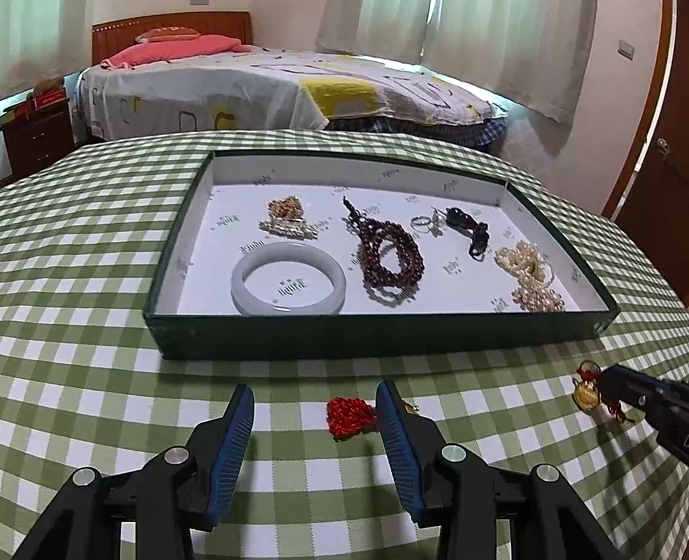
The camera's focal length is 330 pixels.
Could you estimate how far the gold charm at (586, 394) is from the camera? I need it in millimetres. It's roughly 170 millimetres from the lens.
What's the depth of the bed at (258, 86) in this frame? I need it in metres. Approximately 0.570 metres.
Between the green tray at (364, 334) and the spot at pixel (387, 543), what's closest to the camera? That's the spot at pixel (387, 543).
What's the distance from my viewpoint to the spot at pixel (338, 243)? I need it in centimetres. Estimated at 24.5 centimetres.
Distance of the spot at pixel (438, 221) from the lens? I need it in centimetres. 30.4 centimetres, roughly.
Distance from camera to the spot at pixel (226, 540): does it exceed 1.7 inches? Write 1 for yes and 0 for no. 1
